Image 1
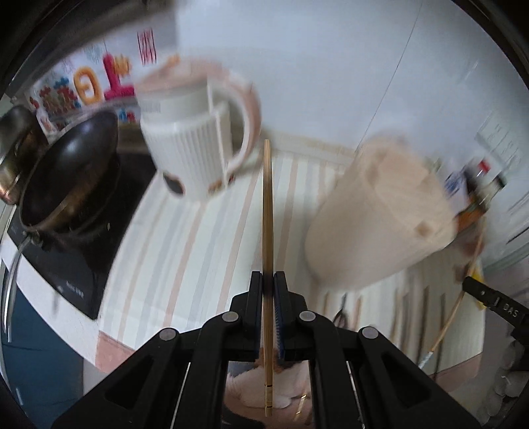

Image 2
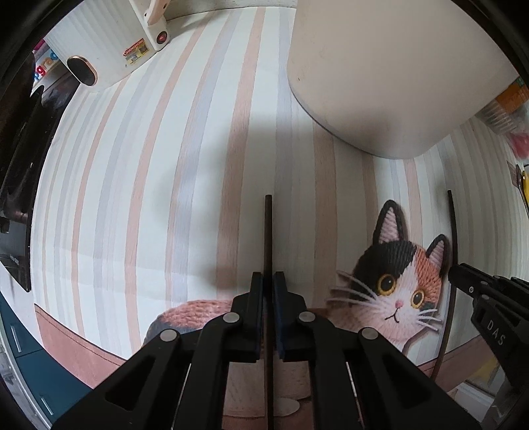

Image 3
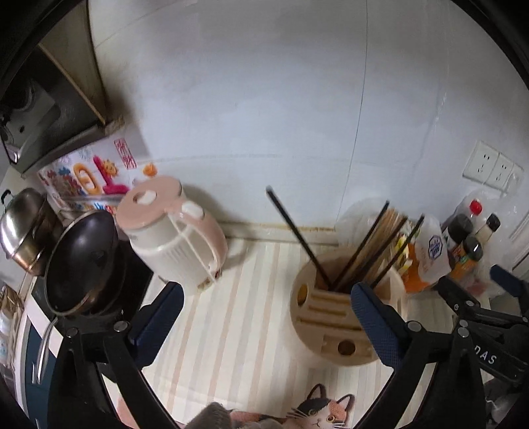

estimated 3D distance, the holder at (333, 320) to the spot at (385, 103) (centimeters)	27
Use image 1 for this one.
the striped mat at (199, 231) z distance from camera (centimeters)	30
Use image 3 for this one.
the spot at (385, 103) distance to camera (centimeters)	20
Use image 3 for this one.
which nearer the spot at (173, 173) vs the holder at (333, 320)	holder at (333, 320)
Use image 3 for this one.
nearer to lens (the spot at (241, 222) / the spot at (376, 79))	spot at (376, 79)
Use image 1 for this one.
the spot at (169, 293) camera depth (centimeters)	25
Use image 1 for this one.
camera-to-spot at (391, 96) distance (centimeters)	24
